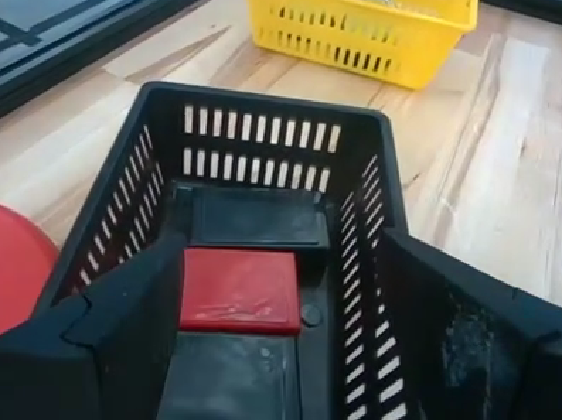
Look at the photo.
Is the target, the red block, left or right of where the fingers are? Left.
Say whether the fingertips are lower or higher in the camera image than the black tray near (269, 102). Lower.
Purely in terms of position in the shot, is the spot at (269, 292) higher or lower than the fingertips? Lower.
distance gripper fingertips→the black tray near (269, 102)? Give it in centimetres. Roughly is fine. 11 cm.
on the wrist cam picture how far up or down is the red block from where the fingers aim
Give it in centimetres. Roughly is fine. 5 cm down.
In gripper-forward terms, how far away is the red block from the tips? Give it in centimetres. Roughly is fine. 5 cm.
